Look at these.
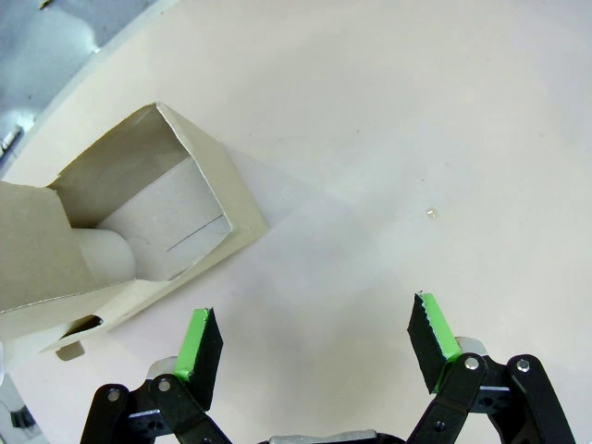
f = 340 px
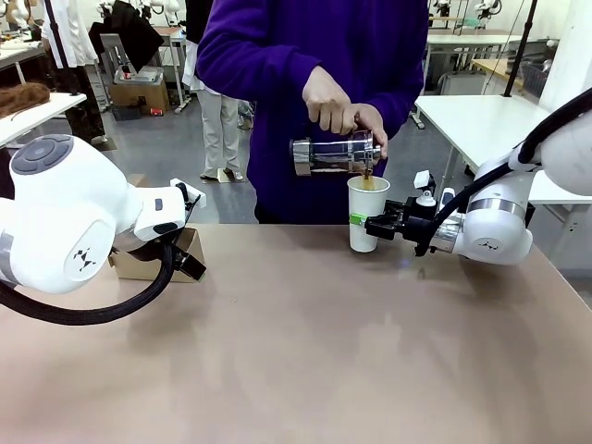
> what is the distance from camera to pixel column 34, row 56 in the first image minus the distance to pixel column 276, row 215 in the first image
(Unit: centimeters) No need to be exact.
125 centimetres
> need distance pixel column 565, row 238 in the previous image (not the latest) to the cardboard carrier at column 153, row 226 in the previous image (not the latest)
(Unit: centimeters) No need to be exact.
34 centimetres
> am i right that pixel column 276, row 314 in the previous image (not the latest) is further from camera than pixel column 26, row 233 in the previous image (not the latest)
yes
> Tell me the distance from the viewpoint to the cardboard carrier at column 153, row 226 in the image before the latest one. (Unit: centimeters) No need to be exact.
26 centimetres
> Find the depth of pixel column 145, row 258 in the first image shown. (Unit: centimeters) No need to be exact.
26 centimetres
